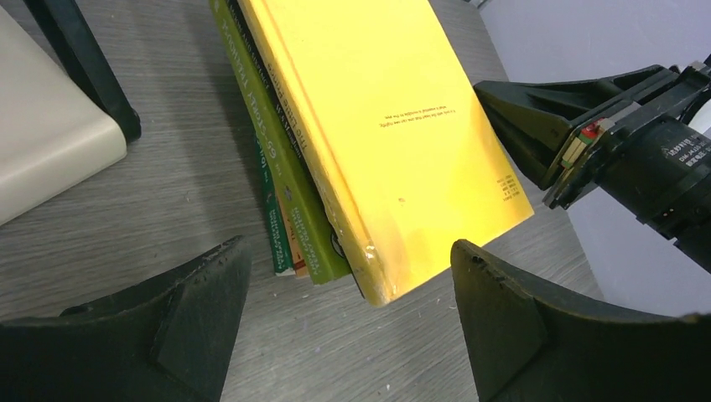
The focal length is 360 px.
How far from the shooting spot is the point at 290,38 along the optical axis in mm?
187

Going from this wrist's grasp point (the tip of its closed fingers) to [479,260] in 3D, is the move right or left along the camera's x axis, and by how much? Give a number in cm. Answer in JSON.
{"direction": "right", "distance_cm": 4.2}

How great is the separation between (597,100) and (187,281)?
26.6 centimetres

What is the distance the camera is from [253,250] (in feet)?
0.786

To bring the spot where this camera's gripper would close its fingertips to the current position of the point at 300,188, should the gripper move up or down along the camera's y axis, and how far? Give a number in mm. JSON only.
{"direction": "up", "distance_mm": 26}

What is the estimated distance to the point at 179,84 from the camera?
0.248 meters

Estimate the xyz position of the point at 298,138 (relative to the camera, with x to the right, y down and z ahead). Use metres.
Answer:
(-0.029, -0.033, 0.183)

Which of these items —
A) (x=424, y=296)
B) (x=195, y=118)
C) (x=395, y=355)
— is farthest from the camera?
(x=424, y=296)

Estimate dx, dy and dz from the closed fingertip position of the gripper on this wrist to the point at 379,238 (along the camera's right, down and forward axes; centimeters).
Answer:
(1.4, -0.1, 2.6)

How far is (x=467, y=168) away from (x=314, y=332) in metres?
0.148

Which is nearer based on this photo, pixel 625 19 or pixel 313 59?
pixel 313 59

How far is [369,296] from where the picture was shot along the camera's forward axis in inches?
6.74

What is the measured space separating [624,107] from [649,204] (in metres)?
0.060

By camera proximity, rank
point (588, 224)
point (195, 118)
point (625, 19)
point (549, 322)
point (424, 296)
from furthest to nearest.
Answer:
1. point (588, 224)
2. point (625, 19)
3. point (424, 296)
4. point (195, 118)
5. point (549, 322)

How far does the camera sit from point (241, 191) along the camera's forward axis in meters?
0.249

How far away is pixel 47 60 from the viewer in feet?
0.607

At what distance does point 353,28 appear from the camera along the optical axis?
214 millimetres

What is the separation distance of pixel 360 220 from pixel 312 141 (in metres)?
0.045

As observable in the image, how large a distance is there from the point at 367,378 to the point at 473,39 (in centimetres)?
46.8

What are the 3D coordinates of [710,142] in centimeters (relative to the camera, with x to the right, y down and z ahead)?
(20.1, -3.4, 20.3)

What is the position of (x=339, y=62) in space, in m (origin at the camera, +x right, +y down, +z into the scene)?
(-0.008, -0.078, 0.200)

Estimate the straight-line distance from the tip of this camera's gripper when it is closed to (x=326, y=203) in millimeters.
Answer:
35

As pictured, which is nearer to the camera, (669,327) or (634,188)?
(669,327)

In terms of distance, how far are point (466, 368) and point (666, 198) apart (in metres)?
0.195

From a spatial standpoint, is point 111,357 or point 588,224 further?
point 588,224

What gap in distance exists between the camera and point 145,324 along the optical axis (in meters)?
0.075

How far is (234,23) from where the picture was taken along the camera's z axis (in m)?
0.214
